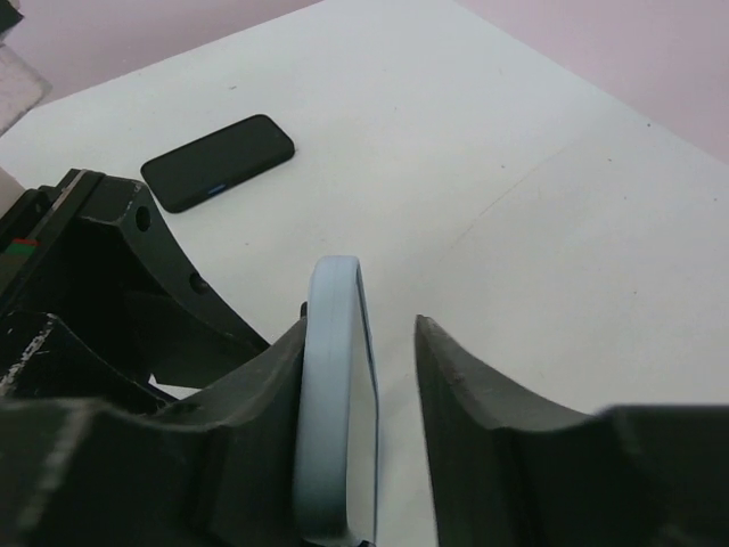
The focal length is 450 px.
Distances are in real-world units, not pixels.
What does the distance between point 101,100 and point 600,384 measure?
618mm

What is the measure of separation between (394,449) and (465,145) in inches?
13.50

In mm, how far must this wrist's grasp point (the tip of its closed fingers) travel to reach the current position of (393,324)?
236

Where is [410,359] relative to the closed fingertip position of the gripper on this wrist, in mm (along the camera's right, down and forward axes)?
(35, 51, 217)

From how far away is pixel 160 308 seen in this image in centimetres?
14.5

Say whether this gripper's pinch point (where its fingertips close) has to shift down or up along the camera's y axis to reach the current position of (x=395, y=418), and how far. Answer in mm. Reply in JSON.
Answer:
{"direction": "down", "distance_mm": 91}

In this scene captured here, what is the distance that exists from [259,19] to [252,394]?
0.741 metres

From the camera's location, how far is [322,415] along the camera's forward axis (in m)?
0.099

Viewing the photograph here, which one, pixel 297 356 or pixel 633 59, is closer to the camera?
pixel 297 356

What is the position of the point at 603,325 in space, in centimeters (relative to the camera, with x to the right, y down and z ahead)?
(20.5, 4.3, 38.9)

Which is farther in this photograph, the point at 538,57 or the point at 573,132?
the point at 538,57

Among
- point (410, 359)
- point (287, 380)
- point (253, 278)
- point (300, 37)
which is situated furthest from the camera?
point (300, 37)

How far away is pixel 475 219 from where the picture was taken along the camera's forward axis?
0.449 m

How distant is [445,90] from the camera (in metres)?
0.561

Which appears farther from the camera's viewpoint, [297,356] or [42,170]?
[42,170]

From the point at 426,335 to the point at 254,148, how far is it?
41.7cm

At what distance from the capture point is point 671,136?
1.736ft

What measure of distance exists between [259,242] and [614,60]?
48.3 centimetres

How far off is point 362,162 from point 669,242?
324 mm

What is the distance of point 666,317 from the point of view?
39.5 centimetres

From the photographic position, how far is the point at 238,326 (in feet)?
0.544

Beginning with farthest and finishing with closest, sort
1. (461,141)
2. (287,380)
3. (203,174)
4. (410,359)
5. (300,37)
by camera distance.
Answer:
(300,37) → (461,141) → (203,174) → (410,359) → (287,380)

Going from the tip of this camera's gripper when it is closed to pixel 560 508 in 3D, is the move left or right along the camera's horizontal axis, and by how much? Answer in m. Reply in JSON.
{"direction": "right", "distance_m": 0.020}

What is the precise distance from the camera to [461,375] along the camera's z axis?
9.3cm

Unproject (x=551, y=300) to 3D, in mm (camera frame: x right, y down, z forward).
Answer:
(165, 21, 401)

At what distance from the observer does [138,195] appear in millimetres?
133

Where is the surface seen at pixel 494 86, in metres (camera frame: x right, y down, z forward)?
(0.161, -0.245, 0.570)
